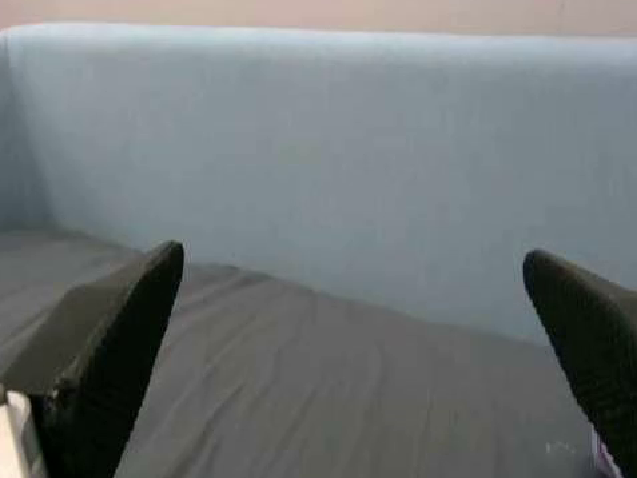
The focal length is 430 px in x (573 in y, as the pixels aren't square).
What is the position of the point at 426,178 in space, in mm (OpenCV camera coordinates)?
(147, -61, 590)

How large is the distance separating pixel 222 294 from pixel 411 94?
1.112 ft

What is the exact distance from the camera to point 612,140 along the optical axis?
499mm

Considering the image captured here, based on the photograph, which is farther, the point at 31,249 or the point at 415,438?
the point at 31,249

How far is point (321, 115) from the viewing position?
25.38 inches

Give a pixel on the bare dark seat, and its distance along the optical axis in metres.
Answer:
[294, 407], 0.452 metres

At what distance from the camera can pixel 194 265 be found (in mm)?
713

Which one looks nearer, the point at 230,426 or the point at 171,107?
the point at 230,426

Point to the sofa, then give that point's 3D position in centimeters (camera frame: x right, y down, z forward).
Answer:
[361,127], at (6.1, -11.8, 62.0)

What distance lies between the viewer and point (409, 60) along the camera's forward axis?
0.59m

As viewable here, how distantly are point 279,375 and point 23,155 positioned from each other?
31.53 inches

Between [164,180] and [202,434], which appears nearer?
[202,434]

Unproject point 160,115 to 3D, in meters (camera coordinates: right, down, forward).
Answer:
(-0.281, -0.165, 0.775)

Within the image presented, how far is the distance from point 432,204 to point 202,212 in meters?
0.39

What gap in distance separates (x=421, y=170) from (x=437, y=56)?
111mm

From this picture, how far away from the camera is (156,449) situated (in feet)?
1.32

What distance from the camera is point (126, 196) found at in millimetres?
826

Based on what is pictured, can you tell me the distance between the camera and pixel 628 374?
8.6cm

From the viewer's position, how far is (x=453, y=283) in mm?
602
